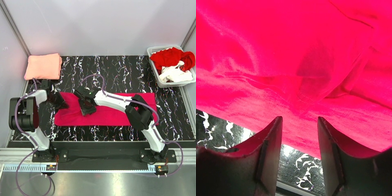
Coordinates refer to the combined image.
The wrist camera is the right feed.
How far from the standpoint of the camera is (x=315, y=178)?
240mm

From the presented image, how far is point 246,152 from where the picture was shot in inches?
2.81

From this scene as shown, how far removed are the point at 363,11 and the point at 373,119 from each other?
100 mm

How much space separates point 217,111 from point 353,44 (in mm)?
158

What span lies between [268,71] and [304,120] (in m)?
0.074

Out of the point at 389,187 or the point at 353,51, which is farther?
the point at 353,51

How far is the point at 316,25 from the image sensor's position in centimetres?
10.9

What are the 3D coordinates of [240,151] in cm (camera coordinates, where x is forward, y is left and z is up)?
(7.3, 2.4, -2.4)

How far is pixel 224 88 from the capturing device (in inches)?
6.79

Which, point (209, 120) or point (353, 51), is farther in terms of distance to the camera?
point (209, 120)

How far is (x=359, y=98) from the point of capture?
0.147m

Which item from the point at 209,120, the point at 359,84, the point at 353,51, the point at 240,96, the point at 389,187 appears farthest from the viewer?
the point at 209,120

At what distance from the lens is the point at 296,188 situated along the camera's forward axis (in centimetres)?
26.4

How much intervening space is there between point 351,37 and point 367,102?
0.066 metres

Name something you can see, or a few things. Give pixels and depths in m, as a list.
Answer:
- magenta cloth [291,49]: 0.118 m

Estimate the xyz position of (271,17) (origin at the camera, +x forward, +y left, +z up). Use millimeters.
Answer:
(111, 15, 55)

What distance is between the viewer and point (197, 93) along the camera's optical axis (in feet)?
0.593

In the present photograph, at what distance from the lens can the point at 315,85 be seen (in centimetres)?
13.1
